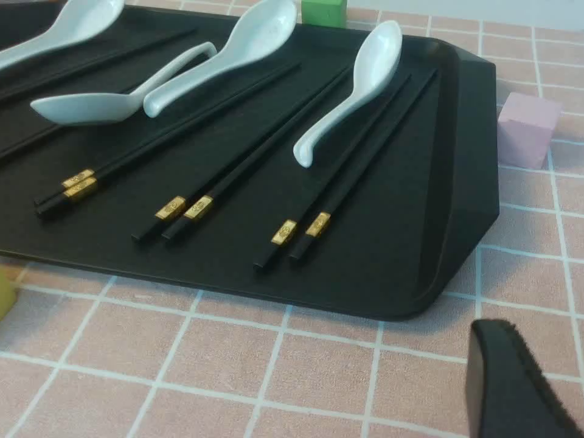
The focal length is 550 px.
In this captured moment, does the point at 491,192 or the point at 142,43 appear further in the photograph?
the point at 142,43

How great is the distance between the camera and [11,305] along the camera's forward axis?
0.30 m

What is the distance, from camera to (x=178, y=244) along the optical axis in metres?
0.32

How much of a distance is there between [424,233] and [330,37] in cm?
23.0

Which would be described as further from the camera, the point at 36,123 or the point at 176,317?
the point at 36,123

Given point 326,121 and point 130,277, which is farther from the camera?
point 326,121

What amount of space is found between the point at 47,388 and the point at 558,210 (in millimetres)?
301

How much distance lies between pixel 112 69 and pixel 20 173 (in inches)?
5.13

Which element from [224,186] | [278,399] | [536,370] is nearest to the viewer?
[536,370]

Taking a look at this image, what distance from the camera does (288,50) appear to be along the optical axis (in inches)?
18.74

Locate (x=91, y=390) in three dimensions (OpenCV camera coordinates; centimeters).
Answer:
(-9.3, 8.0, 26.2)

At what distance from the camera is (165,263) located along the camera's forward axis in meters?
0.31

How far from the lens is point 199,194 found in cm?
34.9

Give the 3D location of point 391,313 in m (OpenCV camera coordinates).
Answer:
(0.049, 0.047, 0.272)

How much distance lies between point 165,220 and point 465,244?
0.17m

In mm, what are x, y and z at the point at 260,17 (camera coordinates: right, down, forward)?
(-26, -164, 454)

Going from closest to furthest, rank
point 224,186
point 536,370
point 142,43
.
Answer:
point 536,370 → point 224,186 → point 142,43

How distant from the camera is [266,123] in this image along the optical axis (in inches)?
15.81

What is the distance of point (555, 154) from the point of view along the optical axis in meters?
0.38

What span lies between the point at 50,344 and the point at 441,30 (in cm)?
42.1

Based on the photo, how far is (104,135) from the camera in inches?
15.46

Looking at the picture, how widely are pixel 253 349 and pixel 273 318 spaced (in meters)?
0.02

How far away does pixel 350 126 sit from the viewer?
1.305 ft
